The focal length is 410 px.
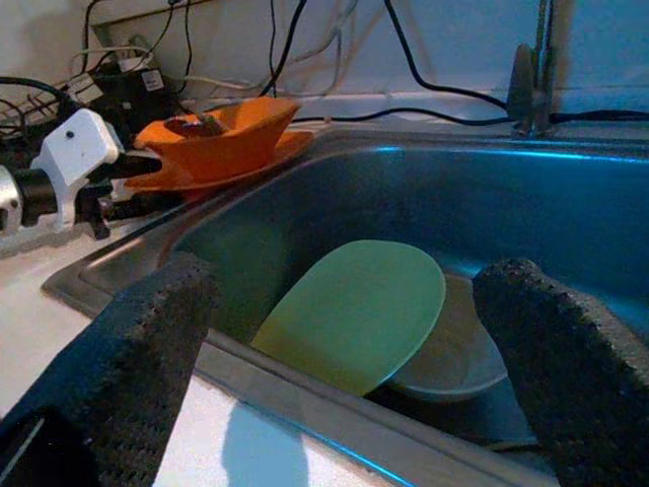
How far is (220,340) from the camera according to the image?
23.1 cm

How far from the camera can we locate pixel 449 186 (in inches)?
18.79

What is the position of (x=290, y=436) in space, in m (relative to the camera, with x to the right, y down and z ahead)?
(-0.014, 0.084, 0.172)

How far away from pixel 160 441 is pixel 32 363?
222 mm

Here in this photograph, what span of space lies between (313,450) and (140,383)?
0.12m

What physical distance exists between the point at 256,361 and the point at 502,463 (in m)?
0.12

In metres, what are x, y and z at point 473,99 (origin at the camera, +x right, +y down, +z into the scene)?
(0.185, -0.172, 0.505)

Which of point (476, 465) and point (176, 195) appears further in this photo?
point (176, 195)

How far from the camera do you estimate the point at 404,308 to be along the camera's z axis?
349 millimetres

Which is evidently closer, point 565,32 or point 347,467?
point 347,467

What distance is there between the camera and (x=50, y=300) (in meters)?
0.30

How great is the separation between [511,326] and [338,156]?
0.43 meters

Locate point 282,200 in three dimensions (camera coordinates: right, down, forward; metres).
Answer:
(-0.047, -0.044, 0.467)

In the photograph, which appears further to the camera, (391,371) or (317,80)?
(317,80)

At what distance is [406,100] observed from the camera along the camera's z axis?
55.9 cm

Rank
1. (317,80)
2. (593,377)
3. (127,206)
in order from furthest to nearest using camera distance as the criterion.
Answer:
1. (317,80)
2. (127,206)
3. (593,377)

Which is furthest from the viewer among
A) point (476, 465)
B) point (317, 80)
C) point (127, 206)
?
point (317, 80)

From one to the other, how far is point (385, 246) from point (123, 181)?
272 millimetres

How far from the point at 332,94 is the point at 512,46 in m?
0.26

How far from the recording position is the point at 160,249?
345 mm

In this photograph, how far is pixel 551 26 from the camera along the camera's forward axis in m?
0.39

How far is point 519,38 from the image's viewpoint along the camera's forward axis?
0.45m

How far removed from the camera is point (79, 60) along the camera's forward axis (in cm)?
83.4
